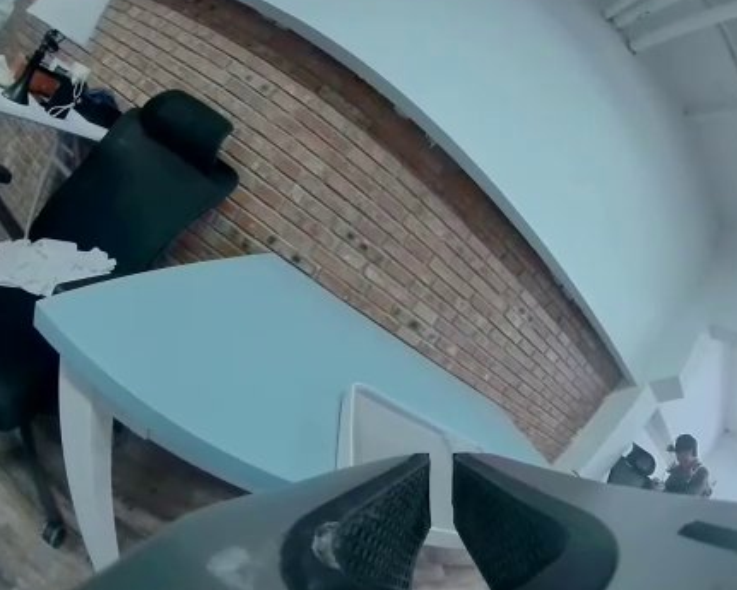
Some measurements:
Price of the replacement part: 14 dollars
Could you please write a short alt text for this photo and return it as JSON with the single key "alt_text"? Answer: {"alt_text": "Tilted wrist-camera view of a gripper near a pale table, with a black office chair and a brick wall behind"}
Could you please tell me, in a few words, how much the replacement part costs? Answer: 14 dollars
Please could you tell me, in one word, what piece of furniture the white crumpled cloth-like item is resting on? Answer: Chair
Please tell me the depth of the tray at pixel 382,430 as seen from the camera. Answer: 0.339 metres
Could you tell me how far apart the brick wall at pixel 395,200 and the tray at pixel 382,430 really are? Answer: 0.829 metres
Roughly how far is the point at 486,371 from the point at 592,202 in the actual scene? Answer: 0.950 metres
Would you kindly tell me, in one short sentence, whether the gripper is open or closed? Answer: The gripper is nearly closed, with a narrow gap between its fingers.
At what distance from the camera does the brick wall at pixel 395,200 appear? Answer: 0.958 metres
